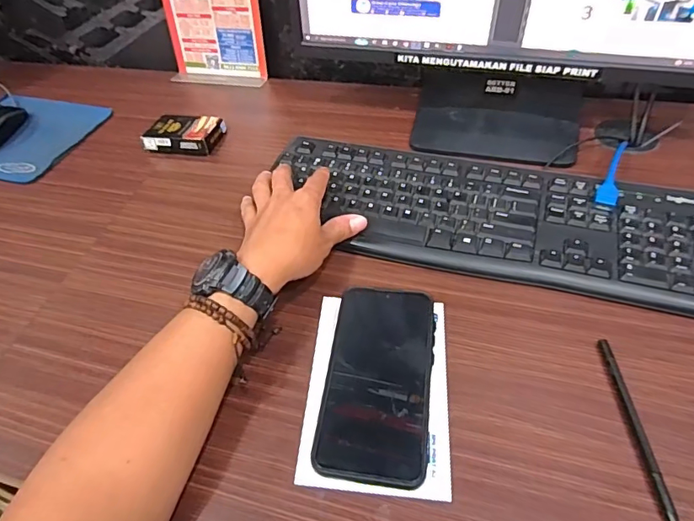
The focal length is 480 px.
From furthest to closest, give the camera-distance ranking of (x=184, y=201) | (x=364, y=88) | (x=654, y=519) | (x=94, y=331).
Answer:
(x=364, y=88) → (x=184, y=201) → (x=94, y=331) → (x=654, y=519)

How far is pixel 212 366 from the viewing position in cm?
33.9

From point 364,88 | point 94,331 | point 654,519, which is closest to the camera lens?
point 654,519

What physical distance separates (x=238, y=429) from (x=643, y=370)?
1.036 feet

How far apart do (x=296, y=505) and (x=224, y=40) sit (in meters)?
0.643

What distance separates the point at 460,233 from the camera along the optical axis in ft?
1.523

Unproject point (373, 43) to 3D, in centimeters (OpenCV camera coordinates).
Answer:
(3.1, -25.7, 57.3)

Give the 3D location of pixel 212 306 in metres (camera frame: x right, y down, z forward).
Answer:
(-0.098, 0.033, 0.347)

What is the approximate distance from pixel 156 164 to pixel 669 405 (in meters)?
0.579

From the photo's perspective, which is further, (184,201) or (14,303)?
(184,201)

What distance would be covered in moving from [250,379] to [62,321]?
7.78 inches

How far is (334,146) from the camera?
0.567 metres

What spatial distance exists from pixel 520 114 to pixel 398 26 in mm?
181

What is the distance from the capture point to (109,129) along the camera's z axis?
2.184 feet

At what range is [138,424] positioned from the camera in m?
0.302

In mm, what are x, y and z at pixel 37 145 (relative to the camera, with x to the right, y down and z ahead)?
(-417, -155, 631)

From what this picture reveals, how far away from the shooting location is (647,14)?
47.8cm

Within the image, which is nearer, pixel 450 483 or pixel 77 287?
pixel 450 483

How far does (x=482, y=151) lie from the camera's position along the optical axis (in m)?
0.566

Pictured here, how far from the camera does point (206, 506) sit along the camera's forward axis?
333 mm

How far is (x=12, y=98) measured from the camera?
2.346ft

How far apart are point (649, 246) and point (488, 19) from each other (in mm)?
282

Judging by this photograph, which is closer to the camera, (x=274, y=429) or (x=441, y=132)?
(x=274, y=429)
